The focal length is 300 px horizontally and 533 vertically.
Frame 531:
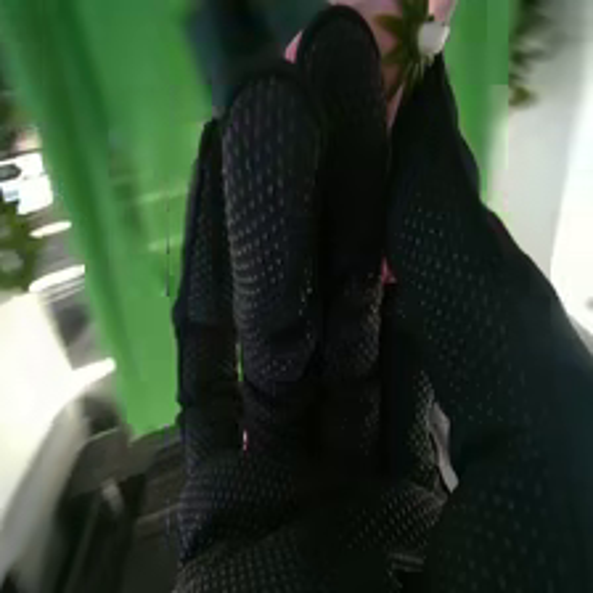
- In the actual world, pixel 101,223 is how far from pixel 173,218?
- Best guess: 270 millimeters.
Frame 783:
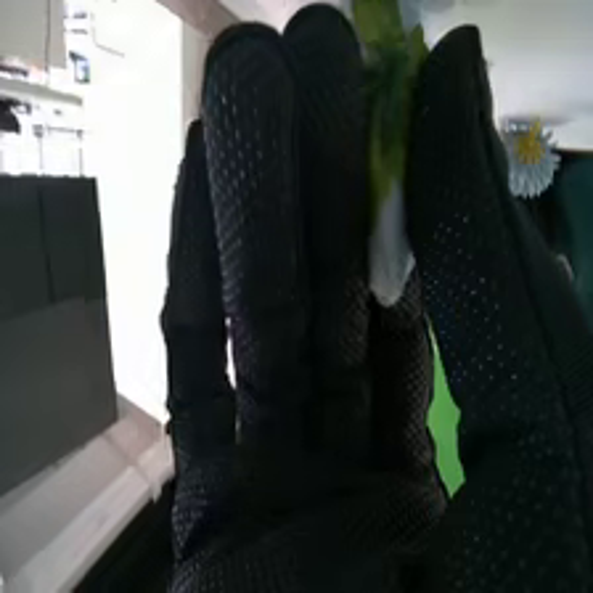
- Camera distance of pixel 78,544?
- Somewhere near 2292 millimeters.
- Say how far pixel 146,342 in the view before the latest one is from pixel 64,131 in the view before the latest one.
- About 554 millimeters apart.
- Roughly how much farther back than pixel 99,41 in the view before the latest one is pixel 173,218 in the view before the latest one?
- Around 198 millimeters deeper.
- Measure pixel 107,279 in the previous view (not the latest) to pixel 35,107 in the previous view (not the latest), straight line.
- My estimate is 406 millimeters.
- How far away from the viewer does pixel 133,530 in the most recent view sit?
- 2524 millimeters from the camera.
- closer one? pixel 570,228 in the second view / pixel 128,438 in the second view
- Pixel 570,228 in the second view is in front.
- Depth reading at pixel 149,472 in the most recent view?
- Close to 2760 millimeters.
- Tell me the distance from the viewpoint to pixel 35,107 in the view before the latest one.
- Estimated at 1021 millimeters.
